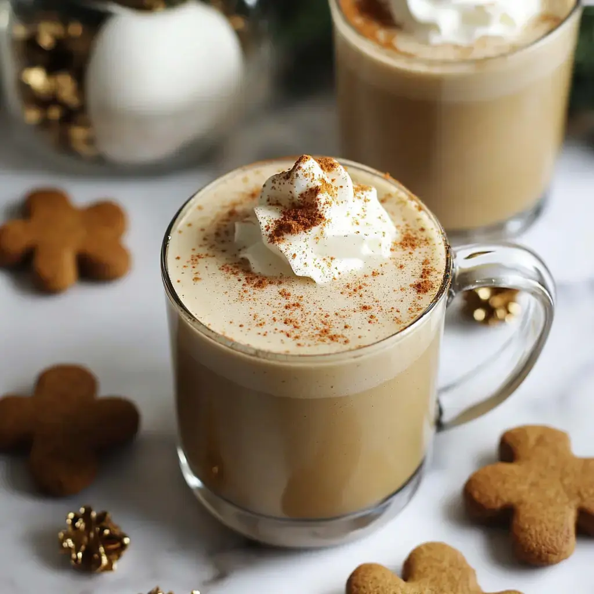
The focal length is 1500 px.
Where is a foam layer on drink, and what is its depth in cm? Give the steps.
Pixel: (301, 297)
Endpoints: (169, 264), (439, 285)
Size in pixels = √((439 − 169)² + (285 − 264)²) = 271 px
Physical size ≈ 7.4 cm
Depth = focal length × physical size / size in pixels = 1500 × 7.4 / 271 = 41.0 cm
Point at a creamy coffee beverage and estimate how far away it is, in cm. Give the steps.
Pixel: (306, 337)
Endpoints: (303, 518), (306, 155)
Size in pixels = √((306 − 303)² + (518 − 155)²) = 363 px
Physical size ≈ 10.0 cm
Depth = focal length × physical size / size in pixels = 1500 × 10.0 / 363 = 41.3 cm
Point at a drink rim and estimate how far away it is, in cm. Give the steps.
Pixel: (298, 355)
Endpoints: (163, 279), (450, 279)
Size in pixels = 450 − 163 = 287 px
Physical size ≈ 7.7 cm
Depth = focal length × physical size / size in pixels = 1500 × 7.7 / 287 = 40.2 cm
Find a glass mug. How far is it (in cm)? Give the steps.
Pixel: (334, 403)
Endpoints: (182, 471), (553, 296)
Size in pixels = √((553 − 182)² + (471 − 296)²) = 410 px
Physical size ≈ 11.5 cm
Depth = focal length × physical size / size in pixels = 1500 × 11.5 / 410 = 42.1 cm
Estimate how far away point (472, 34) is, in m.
0.501
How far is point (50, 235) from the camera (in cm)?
53.9
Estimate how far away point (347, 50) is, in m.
0.515
